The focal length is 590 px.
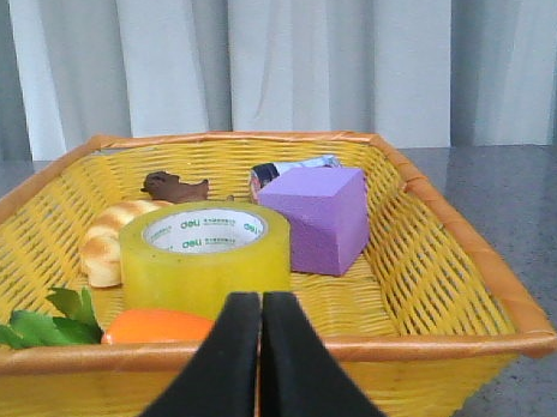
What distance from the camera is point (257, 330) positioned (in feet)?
0.315

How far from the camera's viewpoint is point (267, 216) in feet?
1.286

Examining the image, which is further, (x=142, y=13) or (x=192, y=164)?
(x=142, y=13)

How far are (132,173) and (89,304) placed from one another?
26.9 centimetres

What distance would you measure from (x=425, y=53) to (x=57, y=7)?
0.431 m

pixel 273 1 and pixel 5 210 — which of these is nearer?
pixel 5 210

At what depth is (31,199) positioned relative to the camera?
0.399 m

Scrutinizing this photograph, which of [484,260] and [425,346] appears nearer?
[425,346]

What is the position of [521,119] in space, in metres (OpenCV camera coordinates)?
(0.290, -0.107, 0.718)

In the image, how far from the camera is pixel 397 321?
34.3 centimetres

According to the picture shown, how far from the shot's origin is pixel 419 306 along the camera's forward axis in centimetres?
32.9

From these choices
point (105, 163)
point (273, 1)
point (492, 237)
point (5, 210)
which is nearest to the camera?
point (5, 210)

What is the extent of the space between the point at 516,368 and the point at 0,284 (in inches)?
11.25

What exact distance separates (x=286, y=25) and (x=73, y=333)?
46.9cm

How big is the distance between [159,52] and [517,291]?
0.525 m

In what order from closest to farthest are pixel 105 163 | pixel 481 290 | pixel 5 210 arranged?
pixel 481 290, pixel 5 210, pixel 105 163

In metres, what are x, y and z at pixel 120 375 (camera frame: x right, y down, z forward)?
(-0.058, 0.061, 0.218)

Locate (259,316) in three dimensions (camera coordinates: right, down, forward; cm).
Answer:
(-0.3, 1.8, 10.1)

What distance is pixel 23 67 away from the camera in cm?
69.6

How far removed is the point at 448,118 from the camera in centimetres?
71.9

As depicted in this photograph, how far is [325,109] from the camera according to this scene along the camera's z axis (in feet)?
2.318

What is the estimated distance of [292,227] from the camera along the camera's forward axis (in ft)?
1.341

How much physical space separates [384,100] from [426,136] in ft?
0.233
